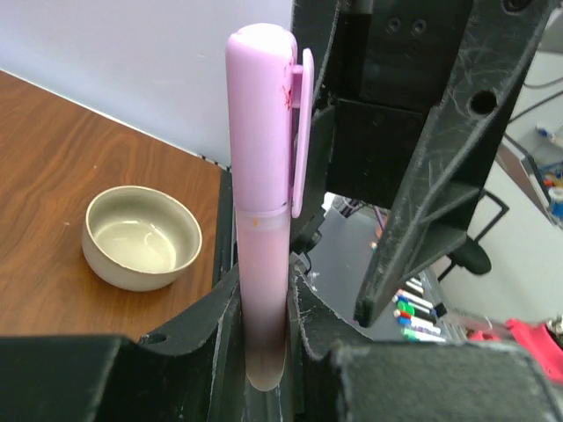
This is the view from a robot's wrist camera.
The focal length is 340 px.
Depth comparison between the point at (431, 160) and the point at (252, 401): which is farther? The point at (252, 401)
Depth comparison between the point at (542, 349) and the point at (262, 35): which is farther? The point at (542, 349)
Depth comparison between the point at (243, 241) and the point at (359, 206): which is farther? The point at (359, 206)
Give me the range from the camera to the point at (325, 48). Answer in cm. 13.3 centimeters
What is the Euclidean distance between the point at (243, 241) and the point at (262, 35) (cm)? 5.1 centimeters
